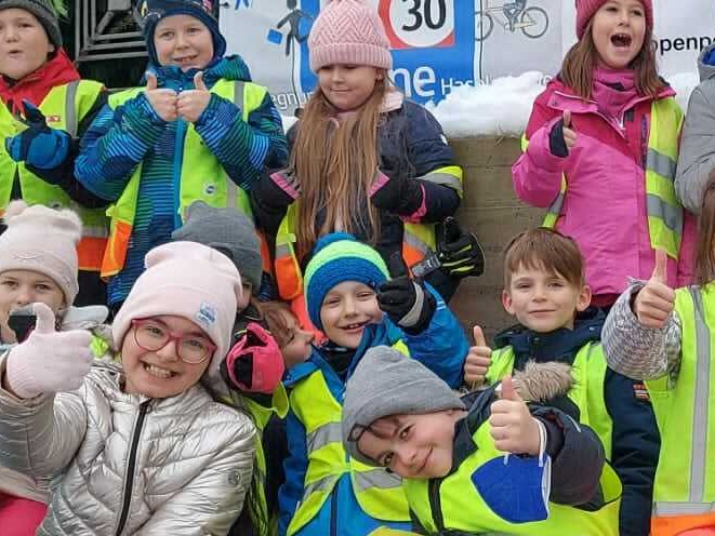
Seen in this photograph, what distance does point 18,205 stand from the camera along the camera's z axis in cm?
460

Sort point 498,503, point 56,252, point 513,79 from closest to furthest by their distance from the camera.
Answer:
point 498,503
point 56,252
point 513,79

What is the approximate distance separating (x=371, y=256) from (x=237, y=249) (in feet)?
1.33

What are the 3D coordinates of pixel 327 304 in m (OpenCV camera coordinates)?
(-0.09, 0.10, 4.16)

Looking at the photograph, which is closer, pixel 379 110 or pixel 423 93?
pixel 379 110

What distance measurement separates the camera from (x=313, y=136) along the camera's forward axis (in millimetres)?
4834

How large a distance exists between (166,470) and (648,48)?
7.15ft

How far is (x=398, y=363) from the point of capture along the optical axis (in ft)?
11.8

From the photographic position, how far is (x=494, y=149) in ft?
17.7

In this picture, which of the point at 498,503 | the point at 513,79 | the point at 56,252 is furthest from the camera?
the point at 513,79

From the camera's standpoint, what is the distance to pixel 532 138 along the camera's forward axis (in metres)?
4.55

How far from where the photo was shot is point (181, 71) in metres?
5.08

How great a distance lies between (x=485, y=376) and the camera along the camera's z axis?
13.1ft

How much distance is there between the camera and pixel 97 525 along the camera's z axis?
357cm

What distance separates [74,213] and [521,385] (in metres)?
1.91

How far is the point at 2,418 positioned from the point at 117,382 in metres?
0.47

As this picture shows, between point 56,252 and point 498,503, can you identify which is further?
point 56,252

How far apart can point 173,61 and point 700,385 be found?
2355 millimetres

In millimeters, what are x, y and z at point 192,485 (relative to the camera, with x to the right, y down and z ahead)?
(-413, 544, 3629)

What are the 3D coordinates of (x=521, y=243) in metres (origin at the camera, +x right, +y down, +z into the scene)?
(0.46, -0.07, 4.01)

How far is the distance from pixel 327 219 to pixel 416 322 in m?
0.84

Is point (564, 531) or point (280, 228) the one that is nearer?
point (564, 531)

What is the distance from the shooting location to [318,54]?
16.1 ft
